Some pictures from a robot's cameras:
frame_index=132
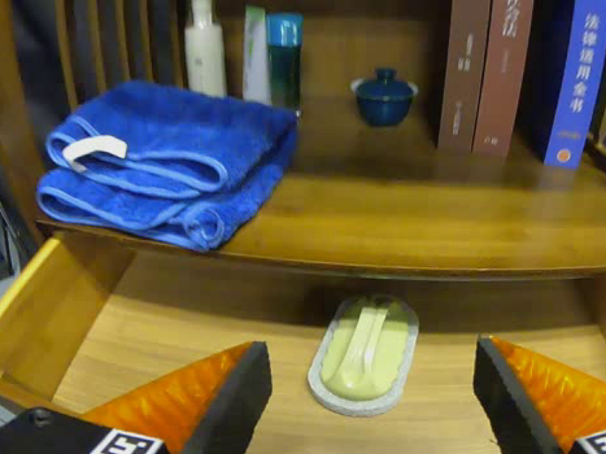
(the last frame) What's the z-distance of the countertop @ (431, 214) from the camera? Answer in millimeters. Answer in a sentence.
It's 319 millimetres away.
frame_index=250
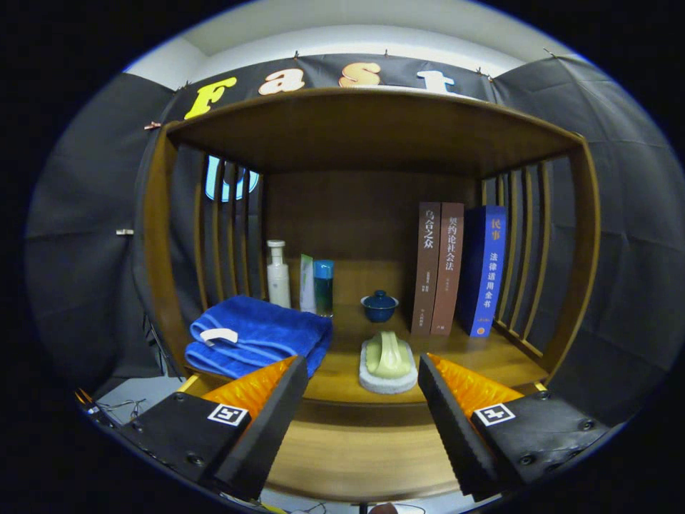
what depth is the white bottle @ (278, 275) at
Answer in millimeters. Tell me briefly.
450 millimetres.
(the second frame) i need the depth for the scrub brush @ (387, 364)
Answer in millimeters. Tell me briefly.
245 millimetres.
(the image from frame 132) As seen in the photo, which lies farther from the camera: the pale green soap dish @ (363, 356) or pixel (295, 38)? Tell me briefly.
Pixel (295, 38), I'd say.
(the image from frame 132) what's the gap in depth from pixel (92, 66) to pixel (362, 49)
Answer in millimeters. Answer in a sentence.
My estimate is 132 millimetres.
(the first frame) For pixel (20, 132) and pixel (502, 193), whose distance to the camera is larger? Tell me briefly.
Pixel (502, 193), by depth.
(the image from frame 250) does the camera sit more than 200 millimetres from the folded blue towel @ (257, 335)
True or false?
true
